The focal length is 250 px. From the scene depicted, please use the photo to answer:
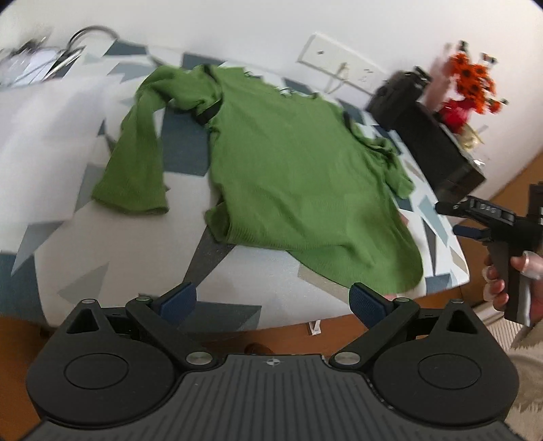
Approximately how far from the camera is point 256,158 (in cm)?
34.1

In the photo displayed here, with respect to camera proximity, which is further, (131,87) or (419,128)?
(419,128)

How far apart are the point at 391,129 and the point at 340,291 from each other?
625 millimetres

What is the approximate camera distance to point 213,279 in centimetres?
22.9

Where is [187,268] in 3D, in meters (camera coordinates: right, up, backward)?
(-0.079, -0.041, -0.223)

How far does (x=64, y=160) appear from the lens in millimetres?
214

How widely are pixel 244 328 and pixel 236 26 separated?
595 millimetres

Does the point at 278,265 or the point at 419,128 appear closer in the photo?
the point at 278,265

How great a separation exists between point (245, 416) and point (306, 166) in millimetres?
366

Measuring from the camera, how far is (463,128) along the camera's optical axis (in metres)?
0.590

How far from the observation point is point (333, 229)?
1.062 feet

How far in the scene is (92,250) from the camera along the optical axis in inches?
7.36

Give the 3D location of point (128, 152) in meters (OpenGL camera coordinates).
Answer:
(-0.157, 0.078, -0.235)

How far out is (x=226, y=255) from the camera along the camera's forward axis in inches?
9.81

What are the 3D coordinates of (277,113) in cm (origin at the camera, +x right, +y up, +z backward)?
(1.0, 20.7, -44.0)

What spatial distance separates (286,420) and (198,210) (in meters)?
0.245

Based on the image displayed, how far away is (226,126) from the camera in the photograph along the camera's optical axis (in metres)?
0.354

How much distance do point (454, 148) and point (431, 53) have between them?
1.052 feet

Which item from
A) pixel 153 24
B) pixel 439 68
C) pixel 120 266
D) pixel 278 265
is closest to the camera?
pixel 120 266

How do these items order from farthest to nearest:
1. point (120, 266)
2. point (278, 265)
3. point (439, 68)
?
point (439, 68) > point (278, 265) > point (120, 266)

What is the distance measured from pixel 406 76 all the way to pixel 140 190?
2.422 ft

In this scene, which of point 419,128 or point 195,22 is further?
point 419,128

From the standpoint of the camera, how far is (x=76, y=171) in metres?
0.215
